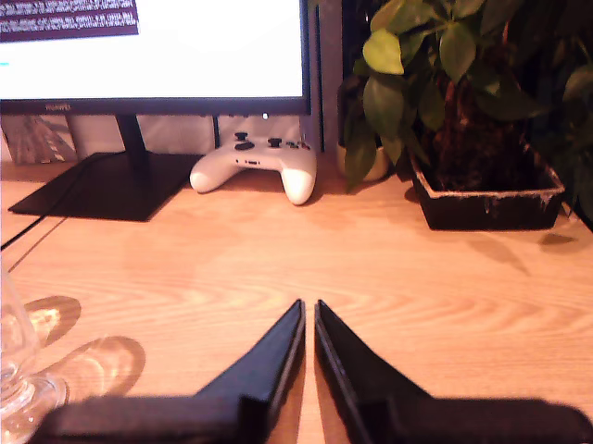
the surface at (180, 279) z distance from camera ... 0.37 meters
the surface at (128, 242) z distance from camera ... 0.43 meters
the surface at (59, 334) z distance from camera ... 0.32 meters
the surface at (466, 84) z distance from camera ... 0.41 meters
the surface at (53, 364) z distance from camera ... 0.30 meters
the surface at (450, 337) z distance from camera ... 0.29 meters
